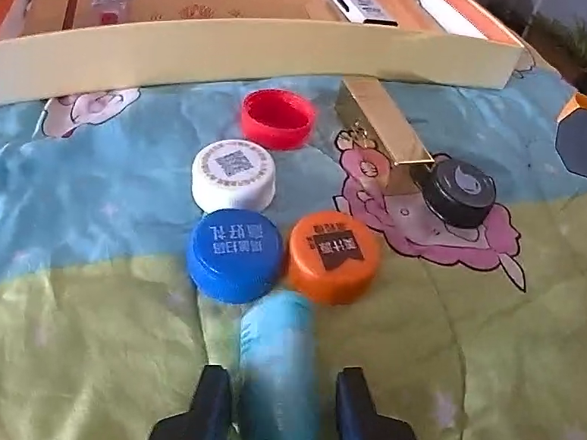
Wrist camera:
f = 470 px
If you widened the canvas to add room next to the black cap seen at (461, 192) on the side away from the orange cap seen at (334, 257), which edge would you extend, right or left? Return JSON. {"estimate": "right"}
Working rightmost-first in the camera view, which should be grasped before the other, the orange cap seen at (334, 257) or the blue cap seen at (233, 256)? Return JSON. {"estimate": "the orange cap"}
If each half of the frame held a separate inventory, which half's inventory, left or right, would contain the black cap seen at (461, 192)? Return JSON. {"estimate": "right"}
